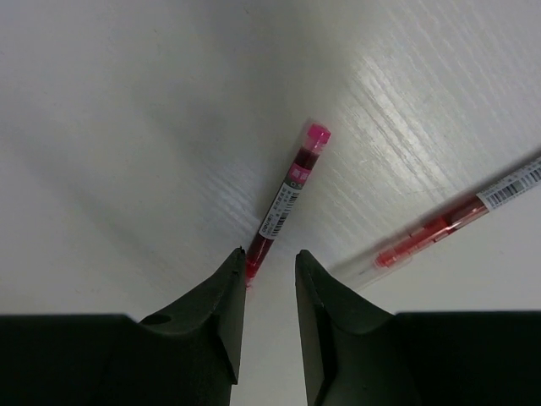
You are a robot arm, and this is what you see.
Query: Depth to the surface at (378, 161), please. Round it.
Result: About 6 inches from the camera.
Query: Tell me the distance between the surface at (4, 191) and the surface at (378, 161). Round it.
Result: Just about 8 inches.
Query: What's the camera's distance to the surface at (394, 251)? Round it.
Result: It's roughly 6 inches from the lens.
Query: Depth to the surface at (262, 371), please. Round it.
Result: 8 inches.
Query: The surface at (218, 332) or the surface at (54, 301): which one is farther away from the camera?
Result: The surface at (54, 301) lies farther out.
